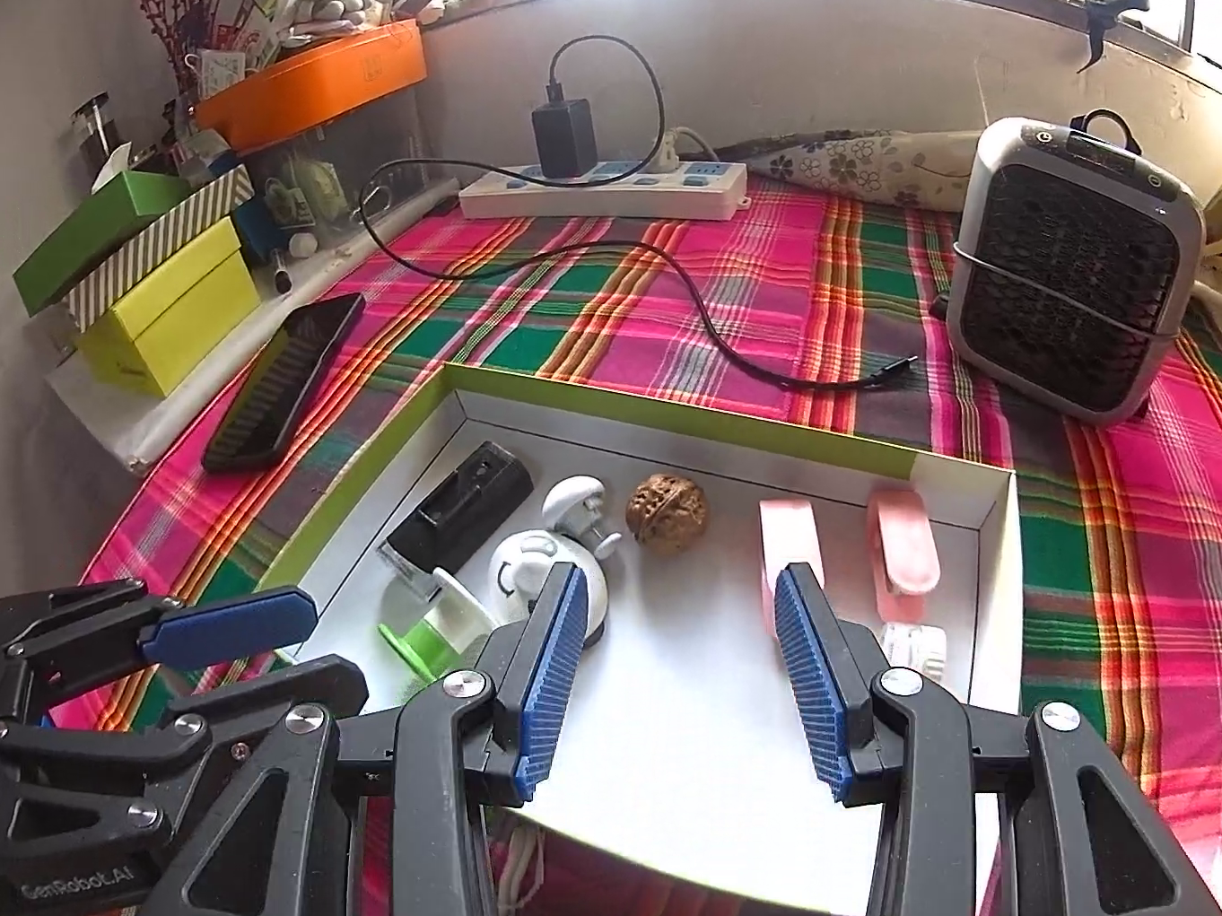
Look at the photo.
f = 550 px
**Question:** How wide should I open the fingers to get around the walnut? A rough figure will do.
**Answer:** About 1in, judging by the image.

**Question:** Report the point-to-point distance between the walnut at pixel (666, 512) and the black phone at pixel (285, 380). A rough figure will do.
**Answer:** They're about 11in apart.

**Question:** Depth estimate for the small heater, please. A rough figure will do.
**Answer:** Roughly 7in.

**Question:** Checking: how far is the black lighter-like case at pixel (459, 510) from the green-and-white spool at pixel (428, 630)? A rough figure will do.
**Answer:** Best guess: 2in.

